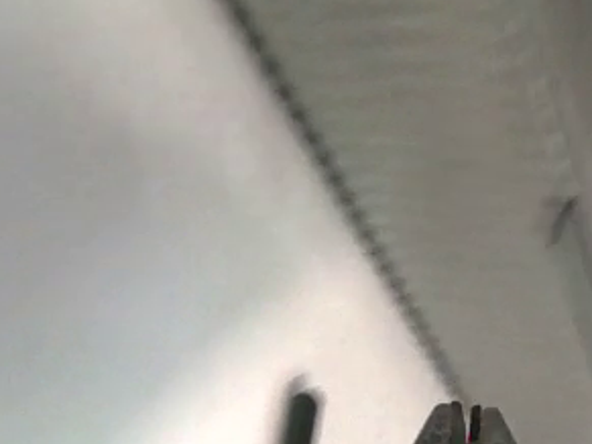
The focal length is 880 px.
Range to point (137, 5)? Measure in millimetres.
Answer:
136 mm
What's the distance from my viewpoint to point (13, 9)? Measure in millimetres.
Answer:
122 mm
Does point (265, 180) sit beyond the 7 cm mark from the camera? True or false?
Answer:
true
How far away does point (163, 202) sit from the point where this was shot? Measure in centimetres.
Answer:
14.2 cm
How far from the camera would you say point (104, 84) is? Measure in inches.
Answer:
5.2 in
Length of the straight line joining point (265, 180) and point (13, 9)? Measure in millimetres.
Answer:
51 mm
